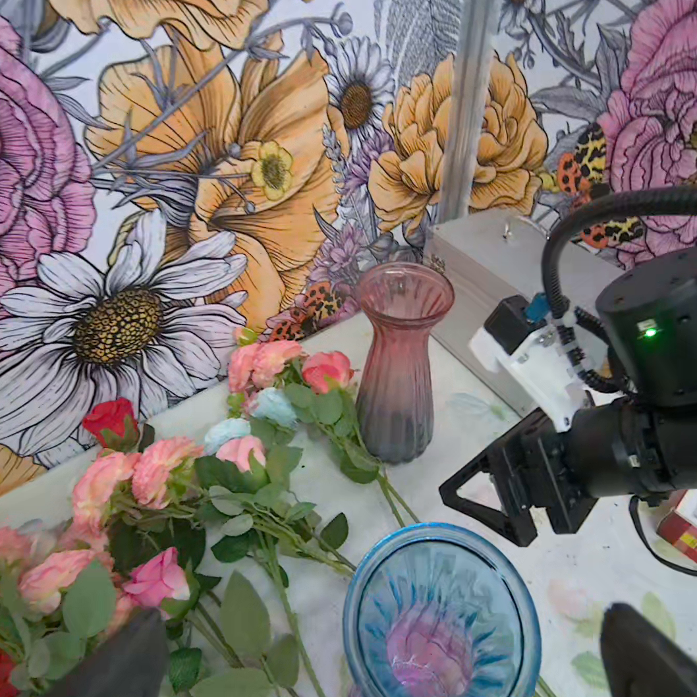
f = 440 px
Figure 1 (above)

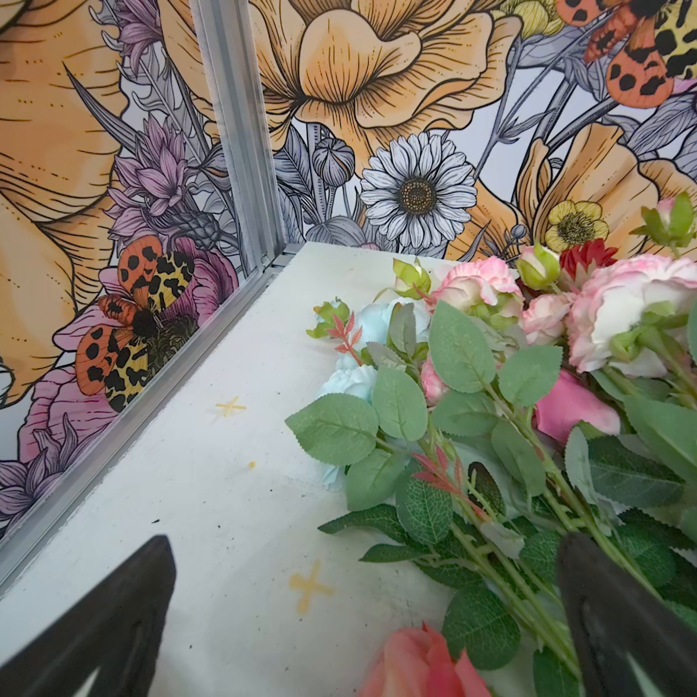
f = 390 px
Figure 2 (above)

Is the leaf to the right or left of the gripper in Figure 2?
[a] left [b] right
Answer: [b]
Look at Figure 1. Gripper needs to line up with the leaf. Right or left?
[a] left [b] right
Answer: [a]
